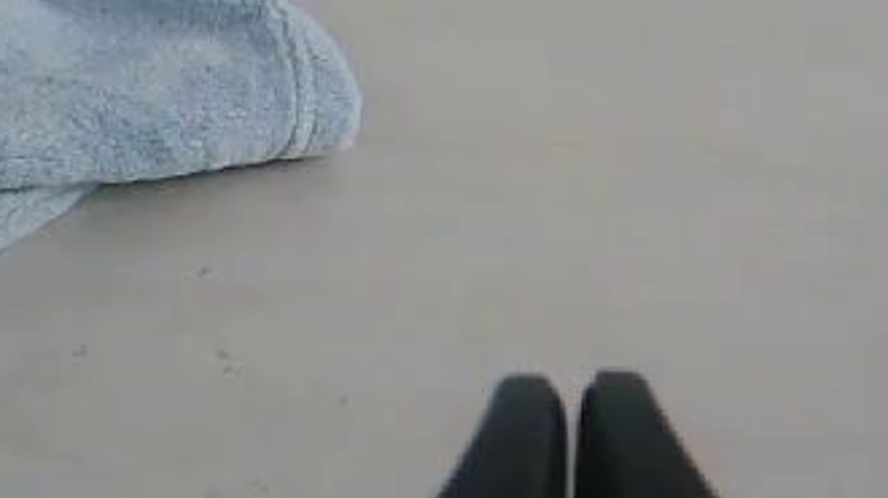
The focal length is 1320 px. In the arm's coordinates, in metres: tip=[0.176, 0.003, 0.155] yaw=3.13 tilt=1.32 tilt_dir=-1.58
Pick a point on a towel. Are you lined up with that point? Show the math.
Towel: pixel (28, 106)
Going straight down, the gripper lands: below the image
Gap right in the image ≈ -0.162 m
Gap up in the image ≈ 0.251 m
Image right, in the arm's axes = (cos(yaw), sin(yaw)) = (cos(3.13), sin(3.13)) = (-1.000, 0.012)
Image up, in the arm's axes = (-sin(yaw), cos(yaw)) = (-0.012, -1.000)
Move = gap right * image right + gap up * image up = -0.162 * (-1.000, 0.012) + 0.251 * (-0.012, -1.000) = (0.159, -0.253) m
Goal = tip + move = (0.176, 0.003) + (0.159, -0.253) = (0.335, -0.250) m
Length of the move = sqrt(0.159^2 + (-0.253)^2) = 0.299 m
Lined up (within 0.02 m)? 0.299 >= 0.02, so no
